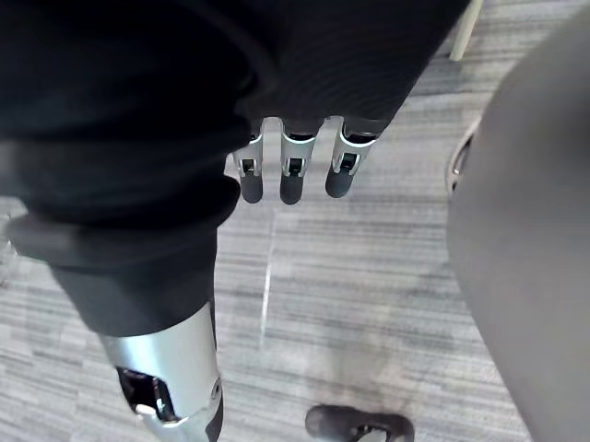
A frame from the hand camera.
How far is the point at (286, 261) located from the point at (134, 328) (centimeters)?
Approx. 54.5 centimeters
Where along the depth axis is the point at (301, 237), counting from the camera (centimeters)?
Approx. 60.0 centimeters
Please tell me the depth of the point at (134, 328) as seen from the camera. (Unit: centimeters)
Approx. 6.2 centimeters
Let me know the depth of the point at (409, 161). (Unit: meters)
Approx. 0.557 meters
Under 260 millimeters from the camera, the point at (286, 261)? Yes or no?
No
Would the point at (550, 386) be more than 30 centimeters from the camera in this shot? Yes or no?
No
